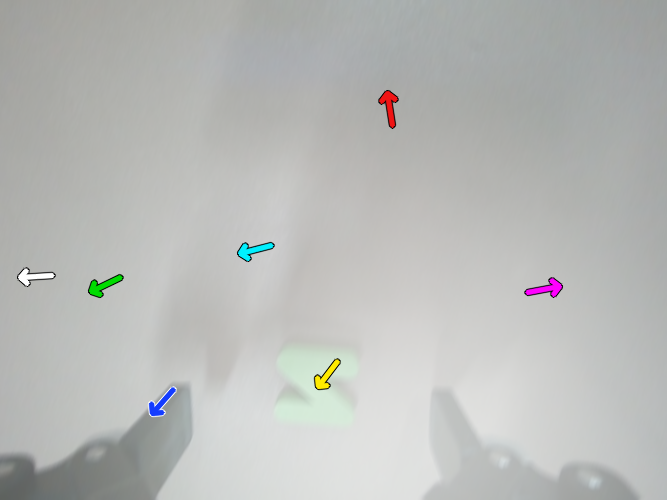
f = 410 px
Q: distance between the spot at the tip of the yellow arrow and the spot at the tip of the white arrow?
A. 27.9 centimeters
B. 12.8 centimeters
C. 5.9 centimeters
B
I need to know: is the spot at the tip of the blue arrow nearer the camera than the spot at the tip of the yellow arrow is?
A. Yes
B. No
A
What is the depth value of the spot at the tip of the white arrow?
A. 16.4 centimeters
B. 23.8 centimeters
A
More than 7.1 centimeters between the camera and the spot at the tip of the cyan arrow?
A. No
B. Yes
B
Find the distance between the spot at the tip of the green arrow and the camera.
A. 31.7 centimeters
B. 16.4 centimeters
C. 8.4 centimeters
B
